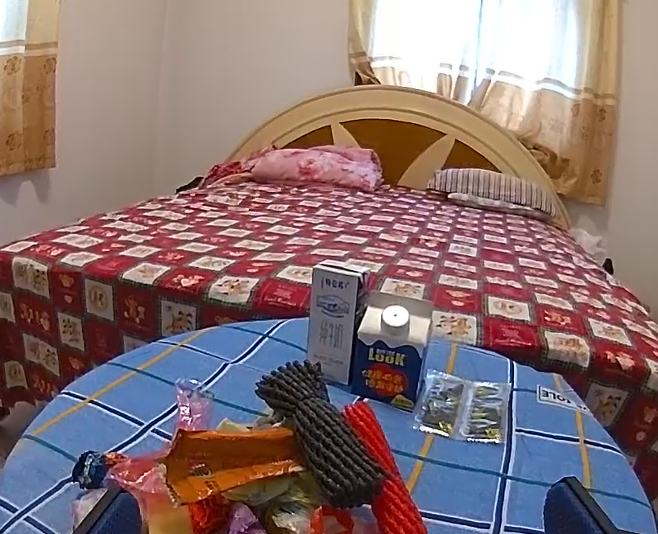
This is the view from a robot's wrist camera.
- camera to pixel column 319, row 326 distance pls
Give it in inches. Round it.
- approximately 22 in
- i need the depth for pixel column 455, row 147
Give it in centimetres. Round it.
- approximately 261 cm
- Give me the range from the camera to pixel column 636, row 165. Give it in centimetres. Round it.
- approximately 233 cm
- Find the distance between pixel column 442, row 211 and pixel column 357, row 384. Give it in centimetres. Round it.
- approximately 163 cm
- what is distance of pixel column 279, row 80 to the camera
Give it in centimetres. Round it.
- approximately 283 cm
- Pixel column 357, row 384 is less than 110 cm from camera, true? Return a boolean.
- true
